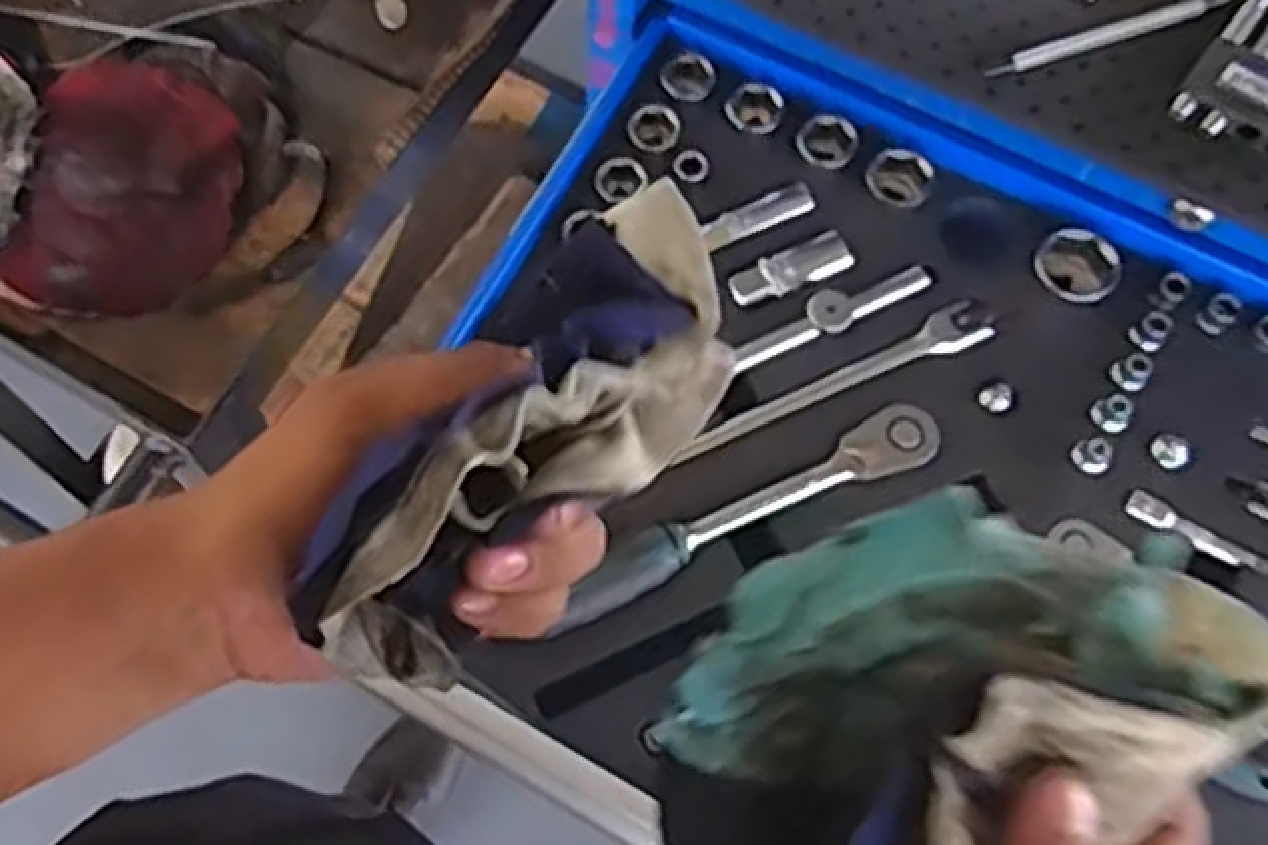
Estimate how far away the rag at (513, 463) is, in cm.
33.1
